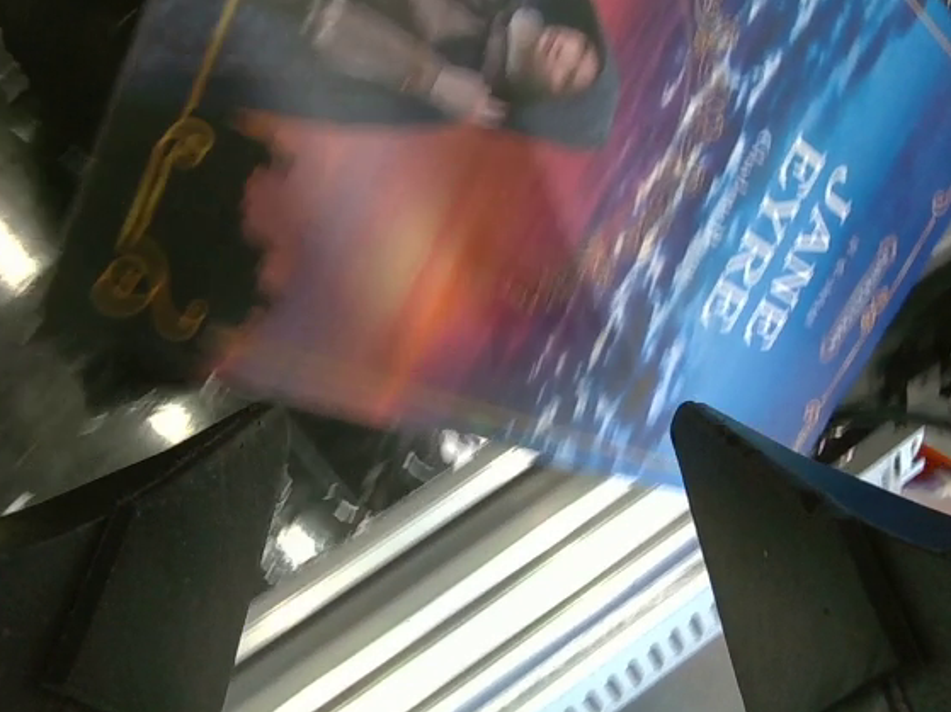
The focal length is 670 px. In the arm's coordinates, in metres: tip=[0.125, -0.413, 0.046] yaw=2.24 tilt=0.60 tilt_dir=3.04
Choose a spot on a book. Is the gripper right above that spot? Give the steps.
Book: at (538, 182)
Spot straight below the gripper: (475, 406)
Gap right in the image ≈ 0.013 m
Gap up in the image ≈ 0.051 m
Image right, in the arm's axes = (cos(yaw), sin(yaw)) = (cos(2.24), sin(2.24)) = (-0.620, 0.784)
Image up, in the arm's axes = (-sin(yaw), cos(yaw)) = (-0.784, -0.620)
Move = gap right × image right + gap up × image up = 0.013 × (-0.620, 0.784) + 0.051 × (-0.784, -0.620) = (-0.048, -0.021) m
Target = tip + move = (0.125, -0.413) + (-0.048, -0.021) = (0.077, -0.434) m
Length of the move = √((-0.048)² + (-0.021)²) = 0.052 m
Lined up (within 0.02 m)? 0.052 ≥ 0.02, so no
